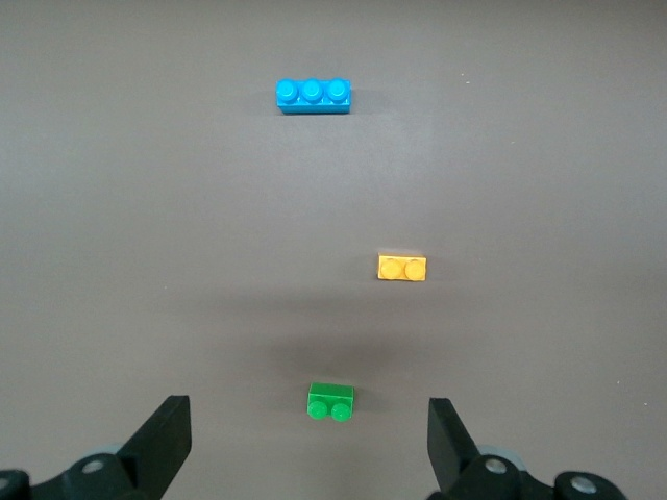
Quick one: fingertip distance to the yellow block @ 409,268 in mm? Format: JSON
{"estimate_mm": 383}
